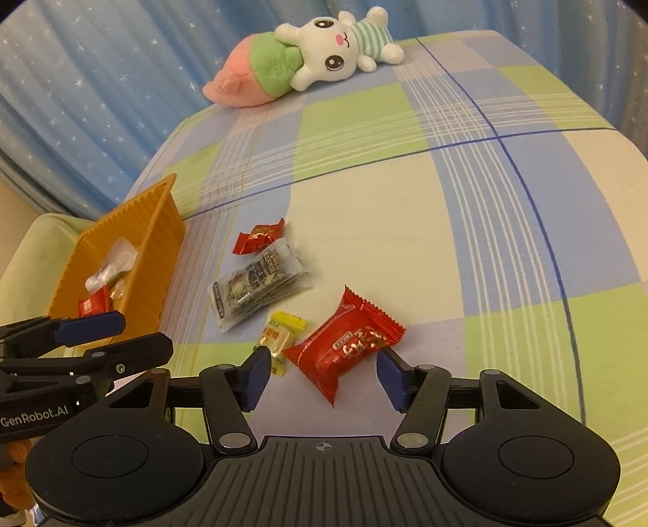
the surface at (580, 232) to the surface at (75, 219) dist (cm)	156.9
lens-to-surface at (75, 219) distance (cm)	100.4
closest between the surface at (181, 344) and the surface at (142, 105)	surface at (181, 344)
